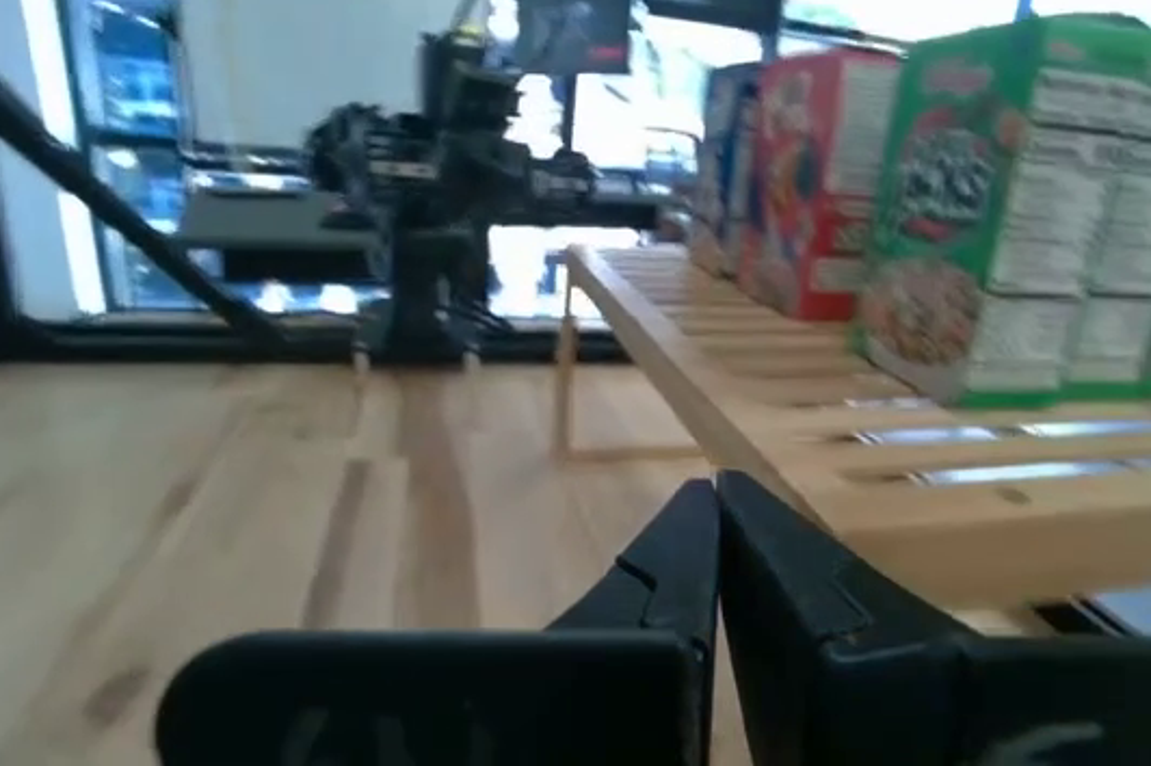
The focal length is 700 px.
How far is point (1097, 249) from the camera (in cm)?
22.7
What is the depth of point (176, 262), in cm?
63.6
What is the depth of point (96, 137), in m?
3.005
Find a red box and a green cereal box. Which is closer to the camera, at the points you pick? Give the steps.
Red box: at (829, 87), depth ≈ 30.8 cm
Green cereal box: at (1017, 91), depth ≈ 20.4 cm
Depths: 20.4 < 30.8
Closer to the camera: green cereal box
